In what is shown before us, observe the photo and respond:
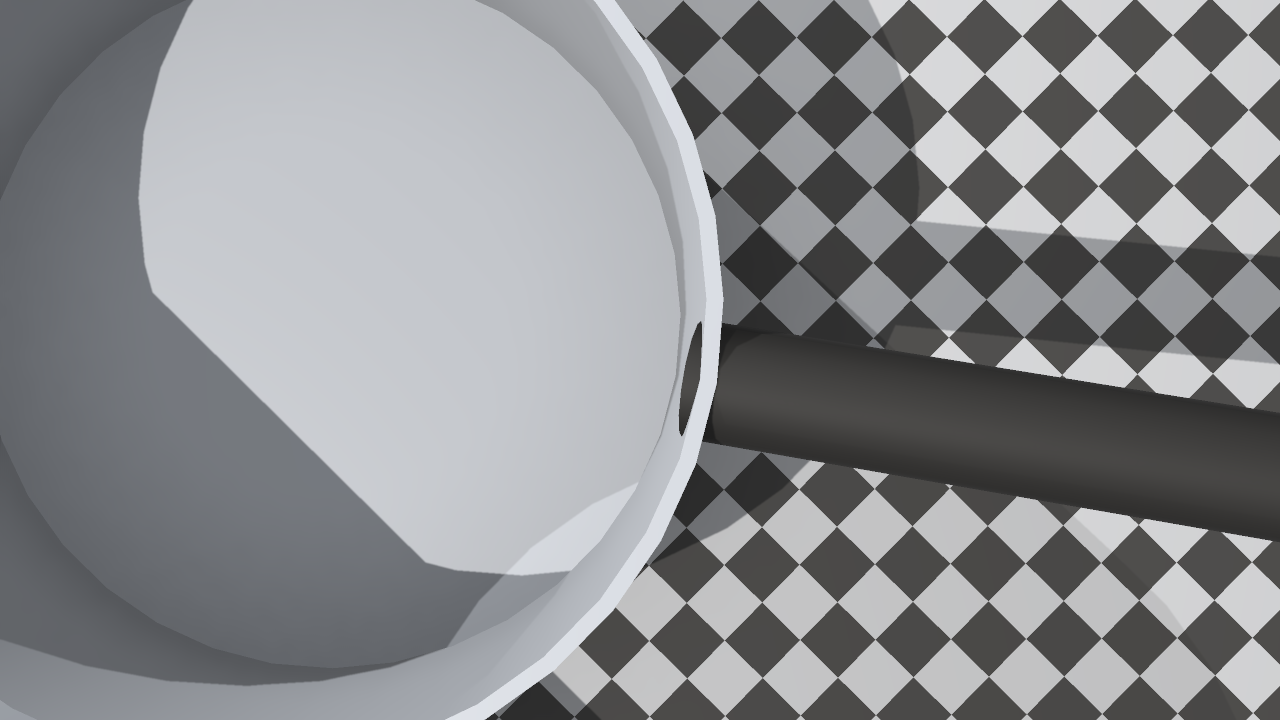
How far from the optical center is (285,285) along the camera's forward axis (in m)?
0.410

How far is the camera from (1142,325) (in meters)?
0.414

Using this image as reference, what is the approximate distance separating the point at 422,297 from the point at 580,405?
43 mm

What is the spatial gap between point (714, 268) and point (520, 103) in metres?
0.108

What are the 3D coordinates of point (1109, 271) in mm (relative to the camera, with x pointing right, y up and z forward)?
(108, 20, 414)

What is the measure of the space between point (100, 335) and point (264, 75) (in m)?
0.070

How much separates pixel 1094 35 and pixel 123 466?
24.2 cm

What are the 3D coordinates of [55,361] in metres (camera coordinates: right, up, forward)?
(-0.133, 0.000, 0.410)

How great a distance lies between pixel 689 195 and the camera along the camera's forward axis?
1.065 feet

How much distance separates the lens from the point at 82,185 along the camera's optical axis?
0.410m

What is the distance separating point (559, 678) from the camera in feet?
1.356

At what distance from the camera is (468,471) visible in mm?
410

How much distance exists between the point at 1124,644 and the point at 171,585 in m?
0.218

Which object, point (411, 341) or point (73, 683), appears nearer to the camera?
point (73, 683)

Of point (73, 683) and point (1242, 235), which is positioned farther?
point (1242, 235)

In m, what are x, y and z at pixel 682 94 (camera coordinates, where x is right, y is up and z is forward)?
(0.010, 0.061, 0.414)

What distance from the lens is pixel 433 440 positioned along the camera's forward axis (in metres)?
0.410

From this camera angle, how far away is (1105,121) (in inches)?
16.30

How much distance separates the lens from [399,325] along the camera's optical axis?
41.0 centimetres

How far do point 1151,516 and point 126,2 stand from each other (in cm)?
24.0
